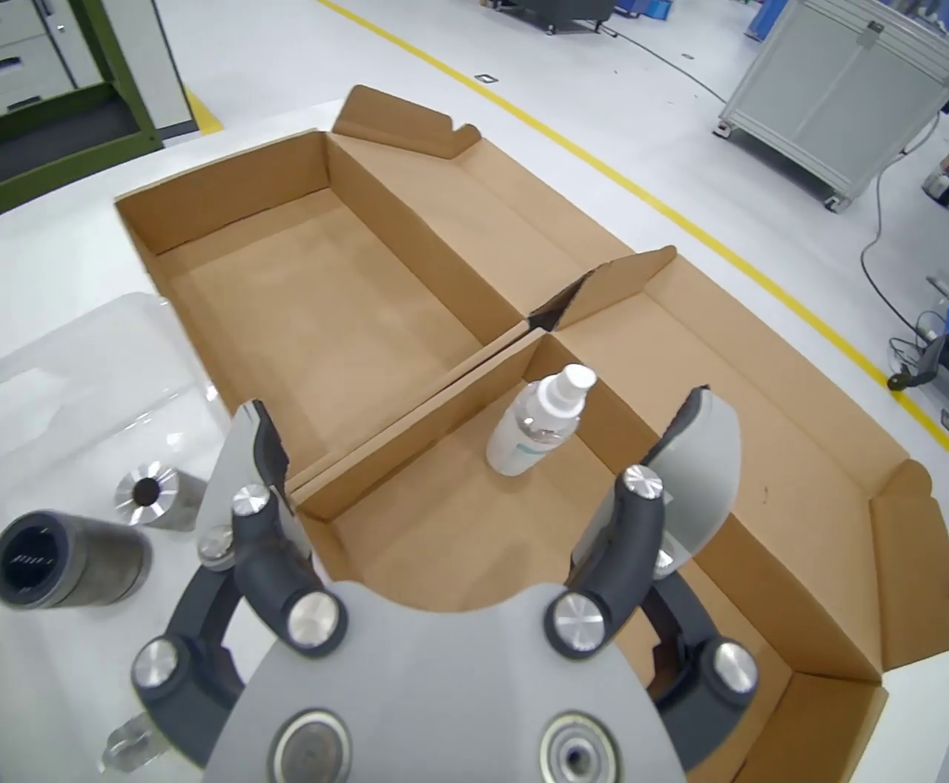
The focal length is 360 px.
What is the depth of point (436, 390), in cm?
24.3
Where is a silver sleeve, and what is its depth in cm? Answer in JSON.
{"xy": [152, 494], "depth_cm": 21.5}
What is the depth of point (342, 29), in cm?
222.4
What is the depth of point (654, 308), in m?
0.384
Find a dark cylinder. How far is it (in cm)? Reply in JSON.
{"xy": [70, 566], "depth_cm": 17.5}
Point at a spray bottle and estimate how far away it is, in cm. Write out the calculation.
Position in the image: (536, 425)
Edge pixels: (514, 398), (568, 439)
Span in pixels = √((568 - 514)² + (439 - 398)²) = 68 px
Physical span ≈ 3.9 cm
Depth = focal length × physical span / span in pixels = 360 × 3.9 / 68 = 20.6 cm
